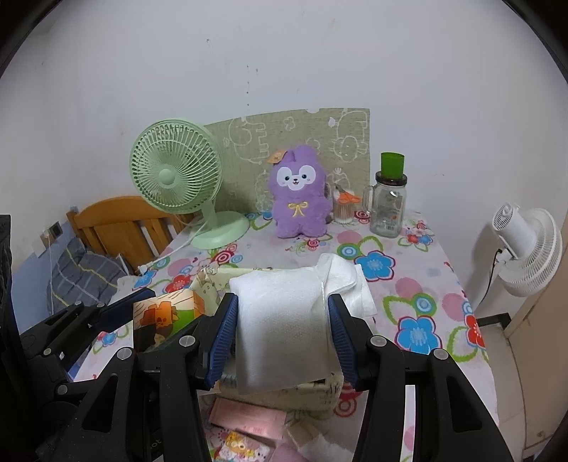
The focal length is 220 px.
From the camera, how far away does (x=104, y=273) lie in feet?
2.47

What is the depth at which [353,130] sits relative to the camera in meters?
0.47

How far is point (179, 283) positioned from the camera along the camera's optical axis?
0.43 metres

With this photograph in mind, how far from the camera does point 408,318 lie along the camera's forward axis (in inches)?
11.42

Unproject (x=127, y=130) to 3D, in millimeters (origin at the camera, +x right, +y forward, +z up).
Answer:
(-538, 546, 391)

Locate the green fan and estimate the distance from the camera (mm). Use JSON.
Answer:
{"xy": [178, 171], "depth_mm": 372}

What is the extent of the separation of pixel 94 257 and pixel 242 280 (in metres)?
1.15

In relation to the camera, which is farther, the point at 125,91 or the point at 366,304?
the point at 125,91

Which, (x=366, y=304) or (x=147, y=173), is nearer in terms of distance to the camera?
(x=366, y=304)

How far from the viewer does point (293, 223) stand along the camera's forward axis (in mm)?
493

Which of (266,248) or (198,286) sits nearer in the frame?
(198,286)

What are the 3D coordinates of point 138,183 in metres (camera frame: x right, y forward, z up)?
(-0.323, 0.401, 0.134)

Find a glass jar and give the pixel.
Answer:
(389,203)

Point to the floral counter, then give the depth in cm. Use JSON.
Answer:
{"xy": [408, 284], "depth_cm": 34.4}

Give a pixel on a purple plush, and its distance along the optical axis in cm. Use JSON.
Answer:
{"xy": [300, 199], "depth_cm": 47.9}

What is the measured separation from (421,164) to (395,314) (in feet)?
1.38

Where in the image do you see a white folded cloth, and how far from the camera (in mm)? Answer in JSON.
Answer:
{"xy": [284, 320], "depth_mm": 109}

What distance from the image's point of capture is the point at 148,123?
0.53 metres

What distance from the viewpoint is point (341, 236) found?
0.50 meters

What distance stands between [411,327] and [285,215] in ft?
1.14

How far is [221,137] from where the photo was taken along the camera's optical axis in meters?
0.54

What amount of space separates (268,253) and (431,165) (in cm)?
49.9
